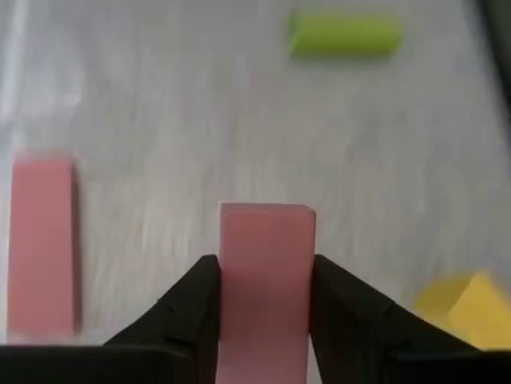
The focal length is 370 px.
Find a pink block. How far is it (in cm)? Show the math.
Position in the image: (41, 287)
Edges: (42, 158), (42, 337)
Size in pixels = 337 − 158 = 179 px
Actual size ≈ 7.4 cm
Depth = focal length × actual size ÷ size in pixels = 370 × 7.4 ÷ 179 = 15.3 cm
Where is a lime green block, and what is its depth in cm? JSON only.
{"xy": [329, 33], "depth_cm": 22.6}
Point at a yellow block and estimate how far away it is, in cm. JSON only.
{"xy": [461, 304], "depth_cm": 17.1}
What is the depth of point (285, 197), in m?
0.201
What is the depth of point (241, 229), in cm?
9.2
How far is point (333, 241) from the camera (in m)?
0.200
